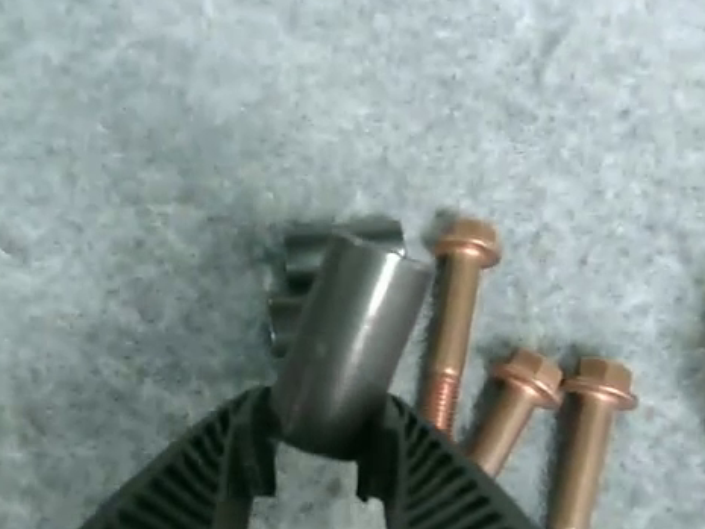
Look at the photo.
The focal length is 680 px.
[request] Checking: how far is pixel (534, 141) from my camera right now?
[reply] ~8.8 inches.
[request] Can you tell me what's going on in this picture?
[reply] A black ribbed gripper is holding a dark grey metal cylinder above a mottled grey surface, with other metal parts lying nearby.
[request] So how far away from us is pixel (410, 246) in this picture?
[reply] ~8.2 inches.
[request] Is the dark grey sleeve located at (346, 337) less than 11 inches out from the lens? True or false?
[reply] True.
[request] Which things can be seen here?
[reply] Gripper fingers, dark metal cylinders, copper-coloured bolts, speckled grey surface
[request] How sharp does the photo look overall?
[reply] Slightly soft and blurry
